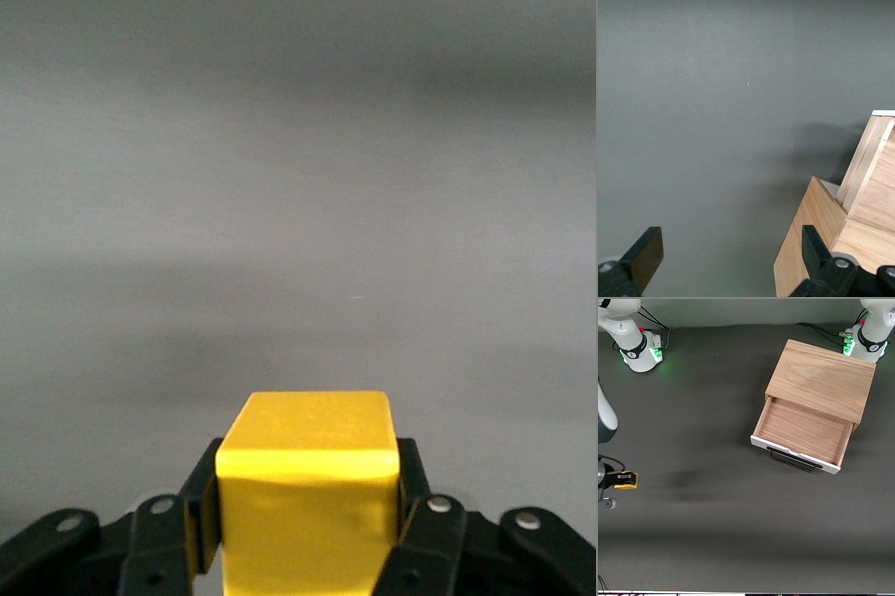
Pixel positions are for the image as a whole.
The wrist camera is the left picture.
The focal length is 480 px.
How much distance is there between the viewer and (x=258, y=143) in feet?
1.139

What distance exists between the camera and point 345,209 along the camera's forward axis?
0.350m

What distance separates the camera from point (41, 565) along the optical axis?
0.326ft

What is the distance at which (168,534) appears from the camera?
106mm

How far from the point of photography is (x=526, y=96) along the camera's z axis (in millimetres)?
318

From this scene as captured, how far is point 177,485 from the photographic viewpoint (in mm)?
422

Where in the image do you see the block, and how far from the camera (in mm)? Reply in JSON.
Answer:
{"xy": [307, 491], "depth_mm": 123}

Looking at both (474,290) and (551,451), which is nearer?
(474,290)

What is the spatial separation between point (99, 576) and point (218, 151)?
11.67 inches

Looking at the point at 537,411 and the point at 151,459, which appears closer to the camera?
the point at 537,411

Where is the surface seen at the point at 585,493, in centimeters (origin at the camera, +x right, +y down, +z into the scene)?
(24.1, 16.4, 38.2)

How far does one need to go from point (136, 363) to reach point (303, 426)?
0.292m

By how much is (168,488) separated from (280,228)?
9.72 inches

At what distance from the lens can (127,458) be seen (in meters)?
0.422

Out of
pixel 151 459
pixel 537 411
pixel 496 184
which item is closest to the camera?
pixel 496 184

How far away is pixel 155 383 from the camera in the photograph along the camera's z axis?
15.82 inches

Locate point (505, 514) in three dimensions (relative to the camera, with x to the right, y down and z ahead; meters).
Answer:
(0.048, 0.050, 0.106)

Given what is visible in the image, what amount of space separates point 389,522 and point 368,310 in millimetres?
250
